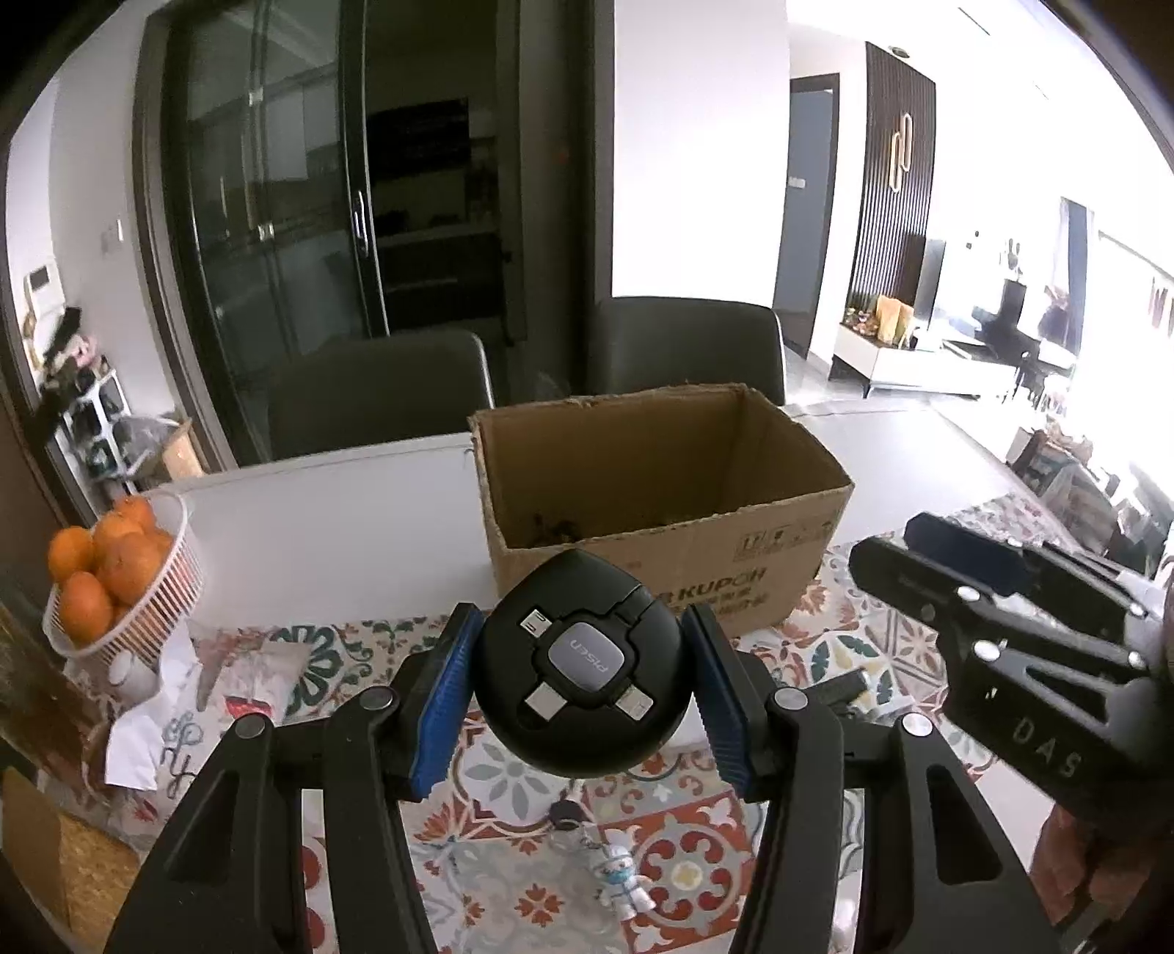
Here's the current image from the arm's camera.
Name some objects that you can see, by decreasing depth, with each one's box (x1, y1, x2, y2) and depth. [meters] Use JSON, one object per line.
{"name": "black chair", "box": [587, 297, 785, 405], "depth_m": 0.759}
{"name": "black chair", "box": [269, 329, 494, 459], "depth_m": 0.594}
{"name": "brown cardboard box", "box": [472, 385, 852, 636], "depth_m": 0.431}

